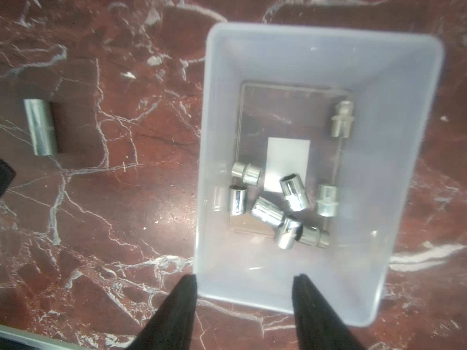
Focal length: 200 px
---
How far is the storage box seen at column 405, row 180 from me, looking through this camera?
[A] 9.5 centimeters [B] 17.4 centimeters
[A] 9.5 centimeters
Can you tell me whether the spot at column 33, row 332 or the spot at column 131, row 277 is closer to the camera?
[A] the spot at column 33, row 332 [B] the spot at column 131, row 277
[B] the spot at column 131, row 277
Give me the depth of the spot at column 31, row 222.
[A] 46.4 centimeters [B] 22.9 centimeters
[B] 22.9 centimeters
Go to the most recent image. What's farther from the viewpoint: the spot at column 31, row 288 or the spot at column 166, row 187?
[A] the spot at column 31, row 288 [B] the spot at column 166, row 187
[A] the spot at column 31, row 288
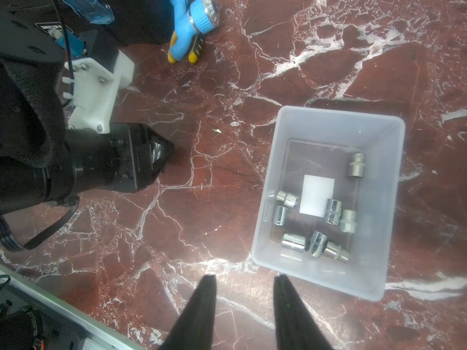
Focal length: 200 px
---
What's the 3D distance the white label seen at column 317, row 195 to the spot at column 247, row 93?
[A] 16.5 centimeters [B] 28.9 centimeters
[A] 16.5 centimeters
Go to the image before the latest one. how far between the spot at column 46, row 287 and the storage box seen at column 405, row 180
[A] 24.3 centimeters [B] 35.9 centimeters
[B] 35.9 centimeters
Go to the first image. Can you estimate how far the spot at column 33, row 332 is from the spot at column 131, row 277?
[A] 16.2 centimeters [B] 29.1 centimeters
[A] 16.2 centimeters
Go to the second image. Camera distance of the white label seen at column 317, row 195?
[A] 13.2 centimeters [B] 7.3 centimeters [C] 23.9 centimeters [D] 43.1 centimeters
[C] 23.9 centimeters
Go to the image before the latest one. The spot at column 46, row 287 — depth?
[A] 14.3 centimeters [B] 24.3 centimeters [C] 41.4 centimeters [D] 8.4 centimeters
[B] 24.3 centimeters
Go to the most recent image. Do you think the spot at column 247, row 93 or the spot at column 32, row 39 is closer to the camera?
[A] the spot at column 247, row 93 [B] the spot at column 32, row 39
[B] the spot at column 32, row 39
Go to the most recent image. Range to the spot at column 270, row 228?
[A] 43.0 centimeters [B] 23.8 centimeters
[B] 23.8 centimeters
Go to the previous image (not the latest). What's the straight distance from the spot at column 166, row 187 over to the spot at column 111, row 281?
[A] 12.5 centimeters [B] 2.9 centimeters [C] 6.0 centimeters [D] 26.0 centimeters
[A] 12.5 centimeters
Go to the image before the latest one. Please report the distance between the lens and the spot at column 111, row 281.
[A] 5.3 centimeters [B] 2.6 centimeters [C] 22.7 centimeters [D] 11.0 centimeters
[C] 22.7 centimeters
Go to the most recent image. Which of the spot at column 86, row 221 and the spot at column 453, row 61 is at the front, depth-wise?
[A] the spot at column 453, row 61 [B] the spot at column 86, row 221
[A] the spot at column 453, row 61
